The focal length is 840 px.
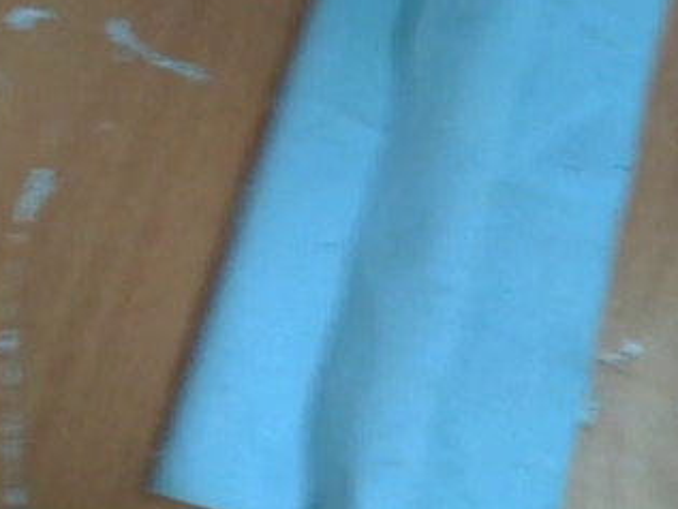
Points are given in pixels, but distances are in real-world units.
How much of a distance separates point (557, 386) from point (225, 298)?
0.202 feet

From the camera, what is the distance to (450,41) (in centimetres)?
16.8

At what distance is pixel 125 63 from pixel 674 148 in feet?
0.353

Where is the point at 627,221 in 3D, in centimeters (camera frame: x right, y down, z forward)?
(5.5, -0.6, 16.5)

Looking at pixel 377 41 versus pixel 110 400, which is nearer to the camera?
pixel 110 400

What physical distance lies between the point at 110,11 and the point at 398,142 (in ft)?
0.195

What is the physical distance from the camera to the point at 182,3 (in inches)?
6.30

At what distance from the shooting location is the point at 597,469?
0.151 meters

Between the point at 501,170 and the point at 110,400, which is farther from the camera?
the point at 501,170

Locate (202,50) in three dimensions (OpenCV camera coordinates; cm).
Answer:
(-2.6, -3.8, 15.8)

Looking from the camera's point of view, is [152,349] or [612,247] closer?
[152,349]

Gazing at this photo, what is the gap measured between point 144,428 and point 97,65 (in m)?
0.067

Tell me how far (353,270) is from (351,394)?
0.022m

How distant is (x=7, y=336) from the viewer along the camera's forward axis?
13.7cm

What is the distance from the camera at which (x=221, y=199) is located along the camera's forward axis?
0.151 meters

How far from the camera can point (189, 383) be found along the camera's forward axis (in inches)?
5.52

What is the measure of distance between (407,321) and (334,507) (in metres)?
0.035

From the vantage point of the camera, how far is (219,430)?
0.456ft

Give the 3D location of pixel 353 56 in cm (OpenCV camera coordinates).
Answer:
(0.2, -3.7, 16.3)

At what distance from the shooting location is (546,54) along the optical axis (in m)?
0.171

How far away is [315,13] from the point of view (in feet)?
0.539
